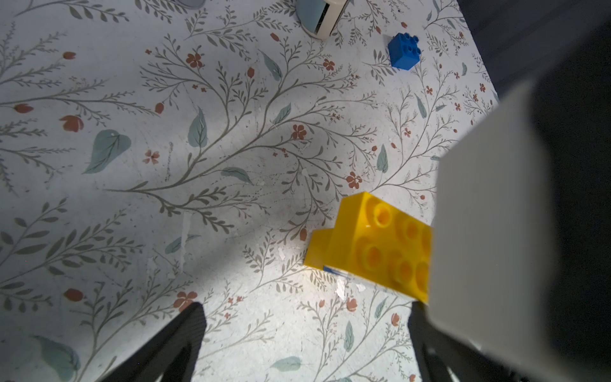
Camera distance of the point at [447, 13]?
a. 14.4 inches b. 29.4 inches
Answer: a
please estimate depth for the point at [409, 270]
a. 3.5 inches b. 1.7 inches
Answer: a
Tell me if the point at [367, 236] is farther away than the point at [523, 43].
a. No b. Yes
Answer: a
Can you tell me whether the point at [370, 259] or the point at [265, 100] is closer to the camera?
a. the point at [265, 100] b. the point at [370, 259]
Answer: b
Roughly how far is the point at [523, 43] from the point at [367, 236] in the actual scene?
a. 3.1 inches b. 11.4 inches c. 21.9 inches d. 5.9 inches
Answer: c
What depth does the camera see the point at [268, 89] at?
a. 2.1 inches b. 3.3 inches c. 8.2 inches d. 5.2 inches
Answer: c
